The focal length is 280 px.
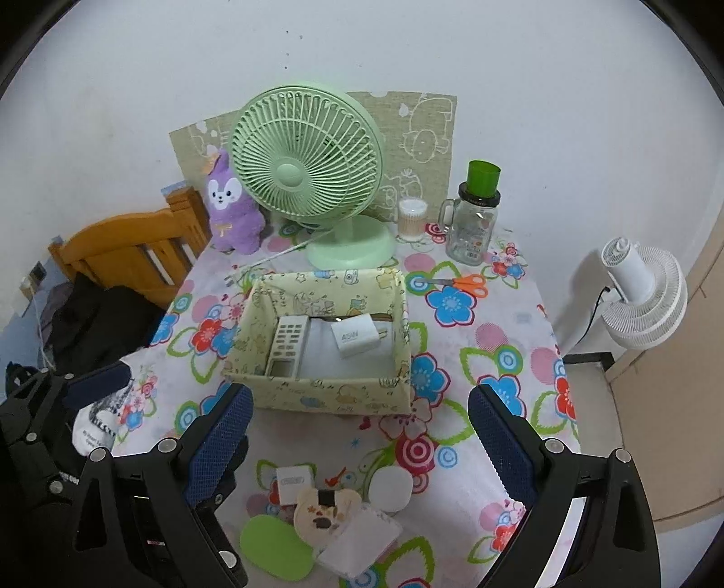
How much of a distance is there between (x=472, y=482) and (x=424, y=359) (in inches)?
7.01

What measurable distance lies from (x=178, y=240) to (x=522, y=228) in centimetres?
89.7

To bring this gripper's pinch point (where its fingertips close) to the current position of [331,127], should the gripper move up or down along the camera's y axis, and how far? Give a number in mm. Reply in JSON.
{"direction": "up", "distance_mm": 234}

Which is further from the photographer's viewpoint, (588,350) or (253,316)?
(588,350)

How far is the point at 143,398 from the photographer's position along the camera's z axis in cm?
34.3

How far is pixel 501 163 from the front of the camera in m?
0.451

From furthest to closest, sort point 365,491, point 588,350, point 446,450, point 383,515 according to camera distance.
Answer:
1. point 588,350
2. point 446,450
3. point 365,491
4. point 383,515

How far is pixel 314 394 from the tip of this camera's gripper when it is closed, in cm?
15.5

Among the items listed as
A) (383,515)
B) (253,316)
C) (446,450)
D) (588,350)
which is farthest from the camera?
(588,350)

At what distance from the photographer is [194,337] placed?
419 millimetres

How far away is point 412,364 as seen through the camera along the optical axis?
1.206 feet

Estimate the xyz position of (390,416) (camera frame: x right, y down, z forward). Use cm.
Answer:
(3.8, 13.2, 32.5)

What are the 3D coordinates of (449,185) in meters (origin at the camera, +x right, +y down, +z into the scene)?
(0.183, -0.254, 0.511)

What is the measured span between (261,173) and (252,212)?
0.213 m

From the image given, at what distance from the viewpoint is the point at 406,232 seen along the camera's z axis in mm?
524

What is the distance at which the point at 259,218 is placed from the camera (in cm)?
51.7

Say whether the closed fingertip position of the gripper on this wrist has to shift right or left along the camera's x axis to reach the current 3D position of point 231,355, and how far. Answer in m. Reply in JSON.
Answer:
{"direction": "left", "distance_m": 0.143}

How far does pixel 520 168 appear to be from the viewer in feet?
1.474

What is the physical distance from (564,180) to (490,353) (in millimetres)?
444

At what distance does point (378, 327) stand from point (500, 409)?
31.2cm

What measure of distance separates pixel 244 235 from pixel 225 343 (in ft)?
0.754

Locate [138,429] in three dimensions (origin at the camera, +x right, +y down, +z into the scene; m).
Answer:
(-0.352, 0.191, 0.308)

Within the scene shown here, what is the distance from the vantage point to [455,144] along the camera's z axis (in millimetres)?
438

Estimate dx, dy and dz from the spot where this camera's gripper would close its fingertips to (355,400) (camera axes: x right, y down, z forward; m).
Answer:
(-0.006, 0.057, 0.146)

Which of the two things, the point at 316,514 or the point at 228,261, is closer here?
the point at 316,514

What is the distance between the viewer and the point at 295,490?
24.9 centimetres

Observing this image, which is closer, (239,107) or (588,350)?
(239,107)
